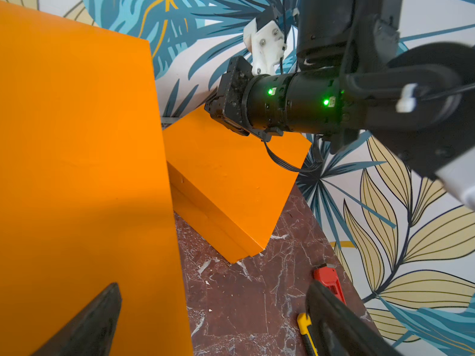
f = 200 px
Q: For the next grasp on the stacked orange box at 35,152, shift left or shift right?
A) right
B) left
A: B
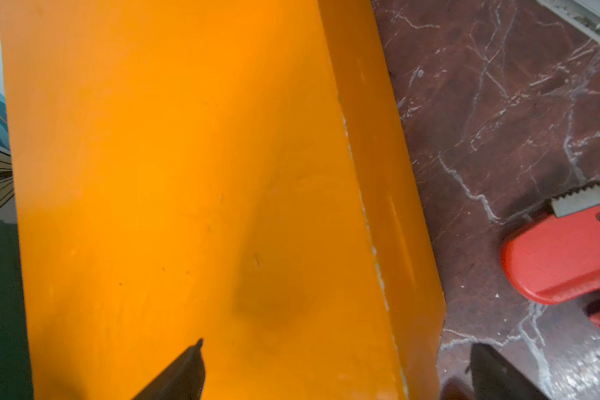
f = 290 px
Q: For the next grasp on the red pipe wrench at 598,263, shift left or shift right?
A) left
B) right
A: B
